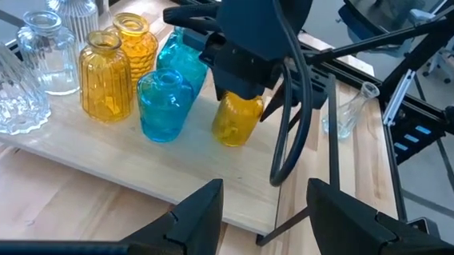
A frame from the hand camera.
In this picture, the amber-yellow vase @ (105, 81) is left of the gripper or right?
left
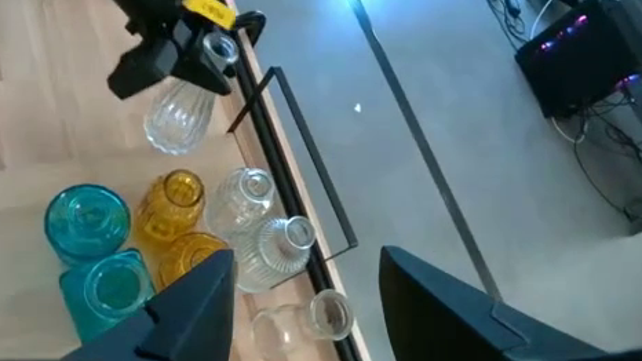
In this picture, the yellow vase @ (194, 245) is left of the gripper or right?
left
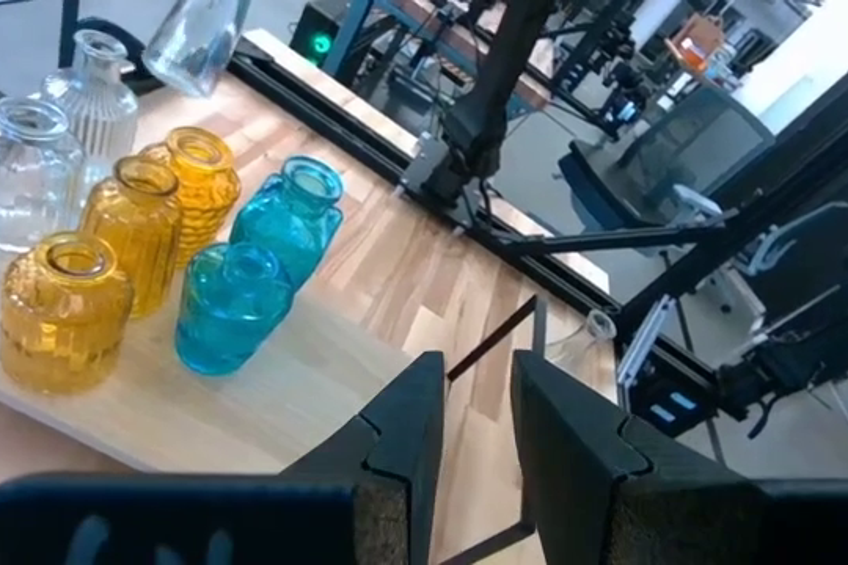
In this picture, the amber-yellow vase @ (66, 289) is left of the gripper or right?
left
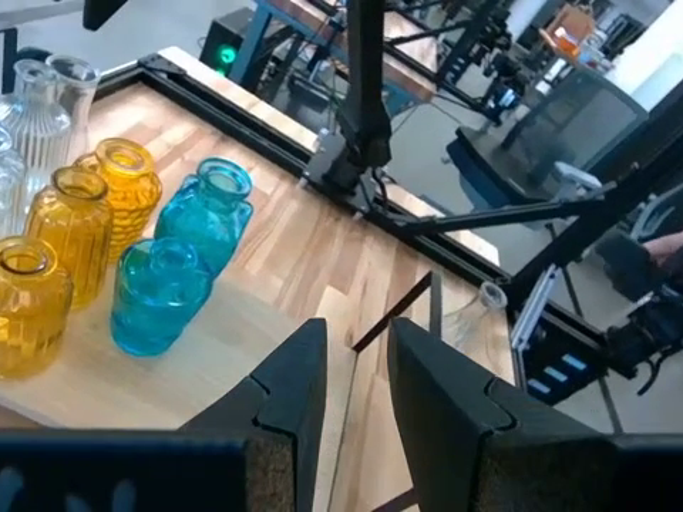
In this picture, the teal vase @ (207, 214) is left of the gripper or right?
left
